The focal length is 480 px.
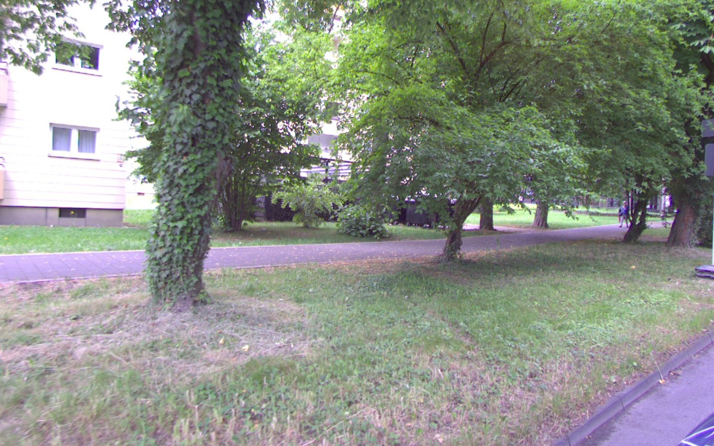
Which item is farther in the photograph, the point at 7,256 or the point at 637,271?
the point at 637,271

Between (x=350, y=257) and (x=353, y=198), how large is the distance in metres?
2.43

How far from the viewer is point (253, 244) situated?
11.5m

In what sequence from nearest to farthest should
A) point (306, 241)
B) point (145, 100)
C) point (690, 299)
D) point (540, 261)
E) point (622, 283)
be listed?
point (145, 100) < point (690, 299) < point (622, 283) < point (540, 261) < point (306, 241)

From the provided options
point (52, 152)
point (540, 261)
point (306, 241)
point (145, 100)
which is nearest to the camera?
point (145, 100)

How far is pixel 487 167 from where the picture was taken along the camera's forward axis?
5.98 metres

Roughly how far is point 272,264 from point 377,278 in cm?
203

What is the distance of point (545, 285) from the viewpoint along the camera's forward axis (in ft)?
25.7

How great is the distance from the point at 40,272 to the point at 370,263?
5.62 metres

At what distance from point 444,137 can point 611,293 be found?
359 centimetres

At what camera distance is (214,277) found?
697 cm

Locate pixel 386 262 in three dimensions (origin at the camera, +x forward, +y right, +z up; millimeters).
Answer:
(9683, 565, -757)

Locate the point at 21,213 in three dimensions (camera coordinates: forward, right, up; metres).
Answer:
(13.69, -10.17, 0.27)

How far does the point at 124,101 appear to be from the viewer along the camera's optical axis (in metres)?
4.15

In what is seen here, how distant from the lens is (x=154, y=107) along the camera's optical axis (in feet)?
13.2

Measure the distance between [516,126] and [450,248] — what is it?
4395 mm

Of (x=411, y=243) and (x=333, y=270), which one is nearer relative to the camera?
(x=333, y=270)

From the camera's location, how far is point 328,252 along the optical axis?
1070cm

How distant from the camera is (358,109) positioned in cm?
721

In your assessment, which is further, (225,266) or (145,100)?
(225,266)

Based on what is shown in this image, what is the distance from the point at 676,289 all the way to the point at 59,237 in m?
12.2

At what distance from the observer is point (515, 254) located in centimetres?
1196

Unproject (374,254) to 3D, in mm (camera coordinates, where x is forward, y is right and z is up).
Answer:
(10516, 374, -665)
